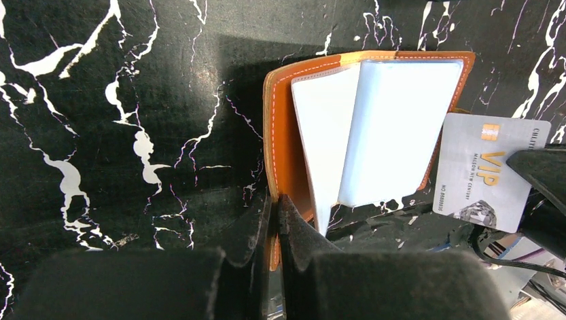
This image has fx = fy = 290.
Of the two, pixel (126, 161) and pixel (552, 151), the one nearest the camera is pixel (126, 161).
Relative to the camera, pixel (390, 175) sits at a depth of 20 centimeters.
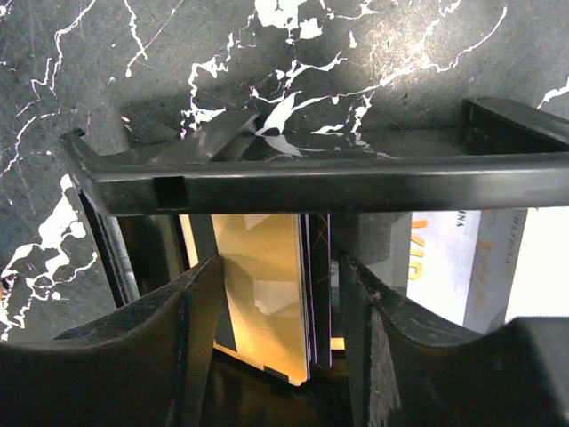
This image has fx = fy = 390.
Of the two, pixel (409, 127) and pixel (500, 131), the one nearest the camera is pixel (500, 131).
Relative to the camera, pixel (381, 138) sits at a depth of 14 centimeters.
